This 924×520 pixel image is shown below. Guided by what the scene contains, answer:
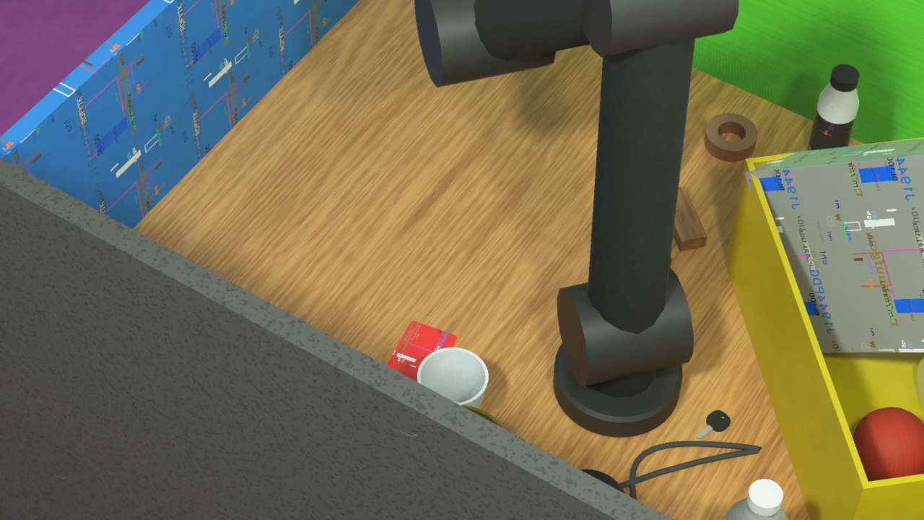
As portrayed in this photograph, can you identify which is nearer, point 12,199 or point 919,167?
point 12,199

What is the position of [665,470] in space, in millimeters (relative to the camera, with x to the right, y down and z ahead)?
(204, 210, 1847)

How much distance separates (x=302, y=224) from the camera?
2051 millimetres

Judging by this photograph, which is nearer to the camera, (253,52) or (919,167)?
(919,167)

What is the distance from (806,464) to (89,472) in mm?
688

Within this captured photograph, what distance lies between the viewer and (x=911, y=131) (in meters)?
2.284

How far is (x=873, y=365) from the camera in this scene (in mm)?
1935

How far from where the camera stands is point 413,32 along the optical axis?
7.366ft

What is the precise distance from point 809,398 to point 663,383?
6.55 inches

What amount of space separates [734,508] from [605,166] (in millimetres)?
330

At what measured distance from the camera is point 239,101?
2128 millimetres

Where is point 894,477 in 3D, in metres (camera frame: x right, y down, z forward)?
(0.419, 0.210, 1.793)

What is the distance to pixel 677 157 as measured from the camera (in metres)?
1.636

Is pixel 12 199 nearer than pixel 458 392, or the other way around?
pixel 12 199

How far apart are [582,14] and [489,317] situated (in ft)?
1.665

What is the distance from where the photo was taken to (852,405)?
1.903 m

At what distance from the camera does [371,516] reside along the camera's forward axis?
4.582ft
